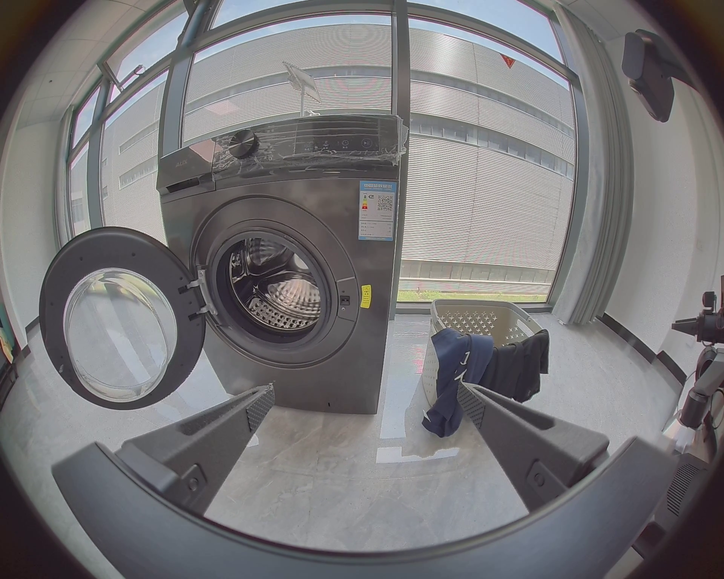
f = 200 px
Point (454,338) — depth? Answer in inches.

18.8 inches.

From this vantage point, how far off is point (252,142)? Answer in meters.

0.279 meters.

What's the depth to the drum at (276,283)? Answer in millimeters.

731 millimeters.

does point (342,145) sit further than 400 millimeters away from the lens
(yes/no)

No.

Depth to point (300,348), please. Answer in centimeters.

49.5 centimeters.

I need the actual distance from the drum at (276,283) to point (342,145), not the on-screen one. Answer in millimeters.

579 millimeters.

